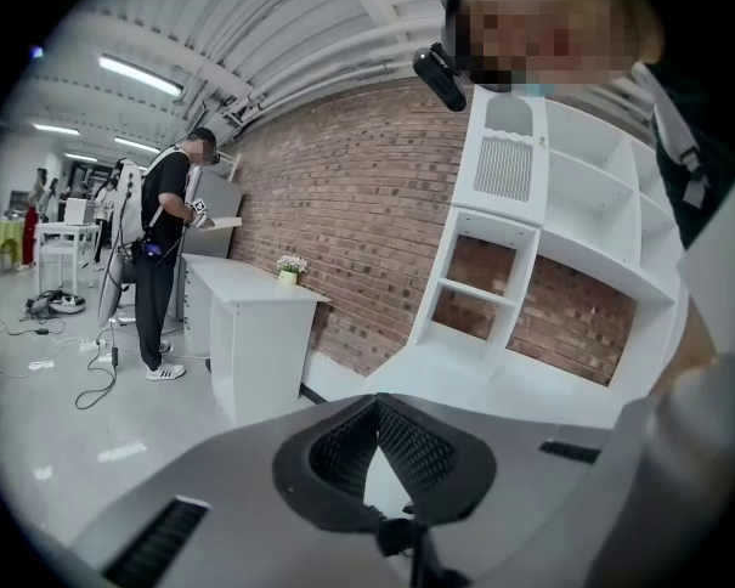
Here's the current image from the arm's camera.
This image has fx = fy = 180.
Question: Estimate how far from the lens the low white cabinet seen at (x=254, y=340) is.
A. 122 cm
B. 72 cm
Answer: B.

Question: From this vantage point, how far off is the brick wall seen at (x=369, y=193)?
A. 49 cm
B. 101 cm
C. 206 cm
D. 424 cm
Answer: B.

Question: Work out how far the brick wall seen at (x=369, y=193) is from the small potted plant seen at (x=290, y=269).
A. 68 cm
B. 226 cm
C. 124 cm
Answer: A.

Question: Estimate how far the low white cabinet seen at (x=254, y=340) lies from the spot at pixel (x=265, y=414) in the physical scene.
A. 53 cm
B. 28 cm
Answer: A.

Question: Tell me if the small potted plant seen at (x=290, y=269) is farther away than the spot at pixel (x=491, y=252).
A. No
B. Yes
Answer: B.

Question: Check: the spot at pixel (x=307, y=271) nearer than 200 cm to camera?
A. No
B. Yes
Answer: B.

